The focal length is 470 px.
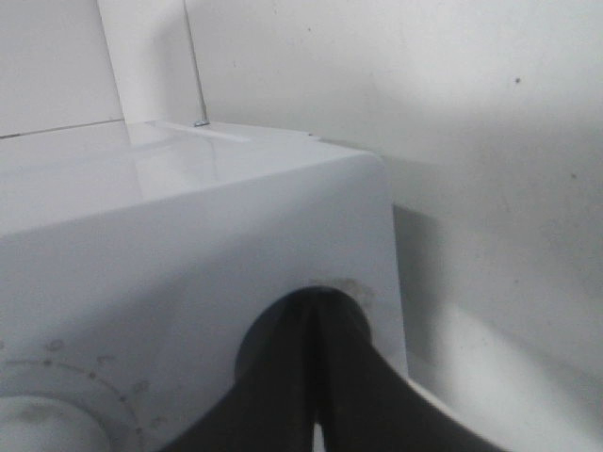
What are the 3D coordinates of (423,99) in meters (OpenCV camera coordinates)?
(0.032, -0.029, 0.125)

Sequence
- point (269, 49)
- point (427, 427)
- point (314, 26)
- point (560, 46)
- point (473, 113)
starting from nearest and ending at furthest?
point (427, 427) < point (560, 46) < point (473, 113) < point (314, 26) < point (269, 49)

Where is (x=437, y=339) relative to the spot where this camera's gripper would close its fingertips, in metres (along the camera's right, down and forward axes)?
(0.039, 0.007, 0.018)

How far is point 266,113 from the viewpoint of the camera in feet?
0.73

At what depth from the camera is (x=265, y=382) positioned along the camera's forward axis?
0.255 feet

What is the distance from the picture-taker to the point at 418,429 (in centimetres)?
6.6

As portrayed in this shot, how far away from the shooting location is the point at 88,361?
0.09 m

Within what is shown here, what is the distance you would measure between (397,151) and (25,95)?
2.348 ft

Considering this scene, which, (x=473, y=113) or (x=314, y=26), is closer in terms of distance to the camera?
(x=473, y=113)

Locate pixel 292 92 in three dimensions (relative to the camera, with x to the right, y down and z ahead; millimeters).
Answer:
(-4, -48, 196)

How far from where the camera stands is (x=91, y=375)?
8.9 cm

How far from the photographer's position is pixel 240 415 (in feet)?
0.22

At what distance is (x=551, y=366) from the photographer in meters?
0.10

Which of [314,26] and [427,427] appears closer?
[427,427]

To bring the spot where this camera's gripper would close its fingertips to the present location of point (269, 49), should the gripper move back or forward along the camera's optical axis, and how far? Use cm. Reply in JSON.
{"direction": "forward", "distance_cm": 9.0}

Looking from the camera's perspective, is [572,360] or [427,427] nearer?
[427,427]

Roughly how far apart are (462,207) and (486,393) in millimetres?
49

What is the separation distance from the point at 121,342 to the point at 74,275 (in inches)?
0.62

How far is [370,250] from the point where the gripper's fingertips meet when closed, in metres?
0.03

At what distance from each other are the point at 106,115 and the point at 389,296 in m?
0.72

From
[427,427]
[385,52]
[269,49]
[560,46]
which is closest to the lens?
[427,427]

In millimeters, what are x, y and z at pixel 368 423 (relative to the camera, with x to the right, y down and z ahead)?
(9, 30, 67)

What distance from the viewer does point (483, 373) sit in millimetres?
123

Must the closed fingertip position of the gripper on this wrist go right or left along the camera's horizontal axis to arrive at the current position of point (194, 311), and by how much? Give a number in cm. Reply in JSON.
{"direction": "left", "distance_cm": 2.2}

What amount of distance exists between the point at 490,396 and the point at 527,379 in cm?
1.6

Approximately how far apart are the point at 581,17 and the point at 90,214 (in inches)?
3.74

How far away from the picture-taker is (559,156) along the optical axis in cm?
9.3
